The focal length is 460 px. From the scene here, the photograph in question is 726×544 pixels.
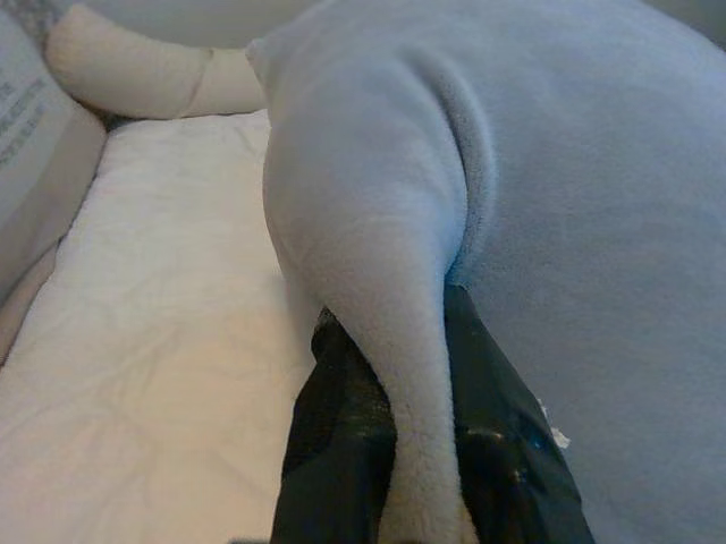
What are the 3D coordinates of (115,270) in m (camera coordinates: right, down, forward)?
(-0.290, -0.005, 0.527)

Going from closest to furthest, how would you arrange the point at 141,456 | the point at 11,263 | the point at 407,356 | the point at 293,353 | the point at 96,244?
the point at 407,356, the point at 141,456, the point at 293,353, the point at 11,263, the point at 96,244

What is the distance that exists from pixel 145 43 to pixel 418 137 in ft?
3.338

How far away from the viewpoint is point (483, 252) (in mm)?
99

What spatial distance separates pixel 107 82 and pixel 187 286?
23.89 inches

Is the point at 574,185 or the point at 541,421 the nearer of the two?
the point at 541,421

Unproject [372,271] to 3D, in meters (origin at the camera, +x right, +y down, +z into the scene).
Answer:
(0.001, 0.000, 0.067)

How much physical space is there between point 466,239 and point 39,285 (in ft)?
1.849

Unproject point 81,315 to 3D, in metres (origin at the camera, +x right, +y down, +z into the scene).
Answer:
(-0.290, 0.041, 0.464)

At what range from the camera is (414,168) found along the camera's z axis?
0.087 meters

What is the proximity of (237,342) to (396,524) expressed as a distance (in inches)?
15.27

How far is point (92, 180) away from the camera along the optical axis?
72.7cm

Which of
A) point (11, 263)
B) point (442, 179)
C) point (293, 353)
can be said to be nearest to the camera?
point (442, 179)

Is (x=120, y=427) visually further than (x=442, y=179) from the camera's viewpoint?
Yes

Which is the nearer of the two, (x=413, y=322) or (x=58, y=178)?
(x=413, y=322)

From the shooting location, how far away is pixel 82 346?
1.406 ft

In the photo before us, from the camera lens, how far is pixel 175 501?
307mm

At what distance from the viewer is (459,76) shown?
4.37 inches

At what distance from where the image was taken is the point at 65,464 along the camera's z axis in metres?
0.331

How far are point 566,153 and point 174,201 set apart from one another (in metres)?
0.649

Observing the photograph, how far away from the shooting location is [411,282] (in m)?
0.065

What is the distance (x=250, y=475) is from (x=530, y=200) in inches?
11.53

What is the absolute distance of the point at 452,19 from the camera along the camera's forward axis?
123 mm
